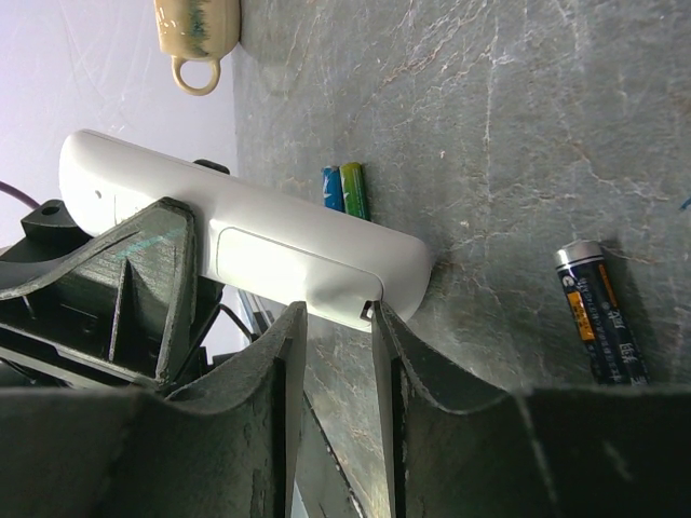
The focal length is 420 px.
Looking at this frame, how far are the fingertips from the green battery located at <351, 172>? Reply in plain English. The green battery located at <351, 172> is 0.081m away.
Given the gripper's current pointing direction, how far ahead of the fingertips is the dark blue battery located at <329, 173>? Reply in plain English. Still 0.100m.
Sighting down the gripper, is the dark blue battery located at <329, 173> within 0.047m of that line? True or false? True.
